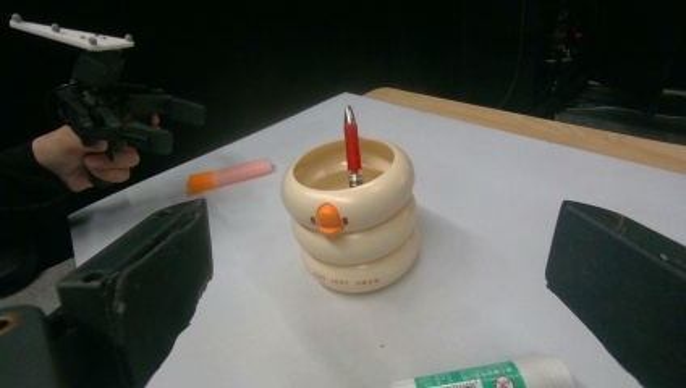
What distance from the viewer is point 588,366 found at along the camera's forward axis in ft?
0.689

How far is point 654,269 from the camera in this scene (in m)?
0.061

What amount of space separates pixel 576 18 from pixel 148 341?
220.8 centimetres

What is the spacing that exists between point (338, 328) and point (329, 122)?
0.399 m

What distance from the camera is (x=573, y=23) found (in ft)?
5.637

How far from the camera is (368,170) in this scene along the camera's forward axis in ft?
1.004

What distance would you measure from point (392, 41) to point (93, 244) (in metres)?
1.355

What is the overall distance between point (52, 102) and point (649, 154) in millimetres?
651

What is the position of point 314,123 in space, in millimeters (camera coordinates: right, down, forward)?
(-47, -118, 596)

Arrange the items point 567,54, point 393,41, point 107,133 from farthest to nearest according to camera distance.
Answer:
point 567,54 > point 393,41 > point 107,133

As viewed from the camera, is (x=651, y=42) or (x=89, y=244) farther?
(x=651, y=42)

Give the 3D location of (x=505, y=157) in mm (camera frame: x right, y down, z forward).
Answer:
(191, -42, 411)

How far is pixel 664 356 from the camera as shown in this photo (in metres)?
0.060

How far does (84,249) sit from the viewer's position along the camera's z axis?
40.8cm

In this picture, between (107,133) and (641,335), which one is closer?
(641,335)

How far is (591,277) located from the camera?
0.241 feet

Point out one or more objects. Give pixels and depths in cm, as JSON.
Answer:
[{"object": "glue stick", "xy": [486, 372], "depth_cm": 19.4}, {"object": "marker", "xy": [228, 175], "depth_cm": 47.3}]

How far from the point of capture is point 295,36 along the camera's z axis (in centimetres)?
103.1
